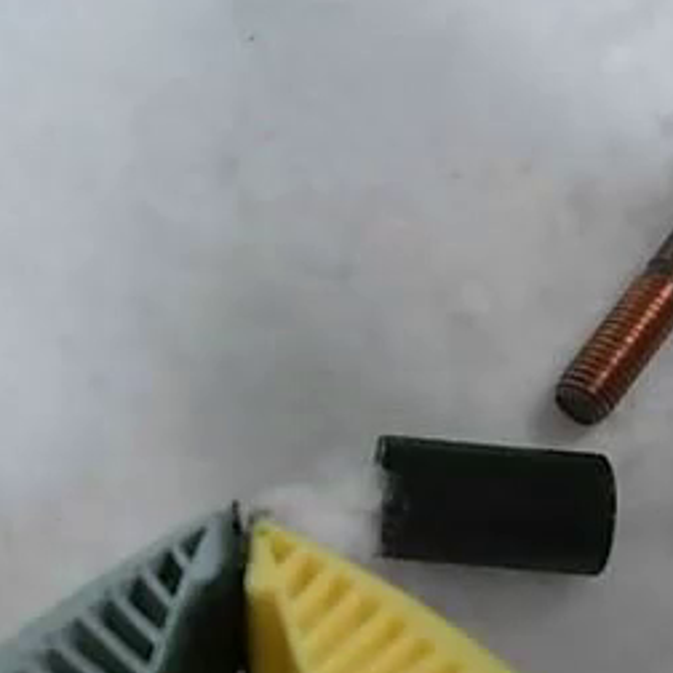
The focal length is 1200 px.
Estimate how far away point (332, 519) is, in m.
0.180
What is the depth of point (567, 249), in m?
0.207
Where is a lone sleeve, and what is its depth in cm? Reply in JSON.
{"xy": [500, 506], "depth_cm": 16.8}
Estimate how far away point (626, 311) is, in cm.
19.2
